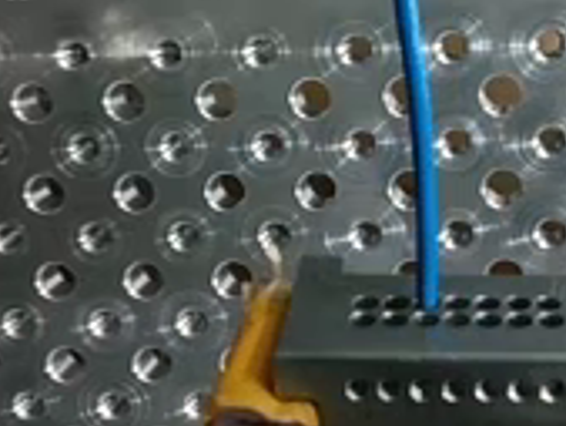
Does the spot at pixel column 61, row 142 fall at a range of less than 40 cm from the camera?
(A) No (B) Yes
(B) Yes
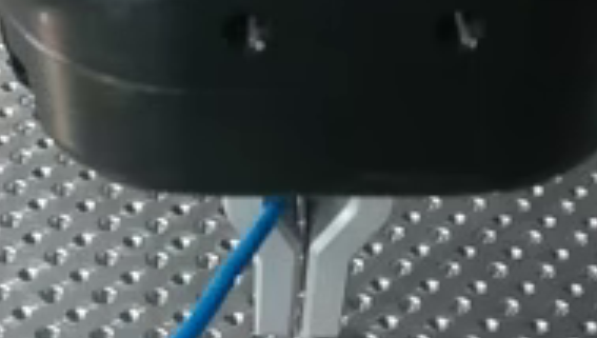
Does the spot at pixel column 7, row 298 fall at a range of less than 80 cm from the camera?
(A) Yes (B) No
(A) Yes
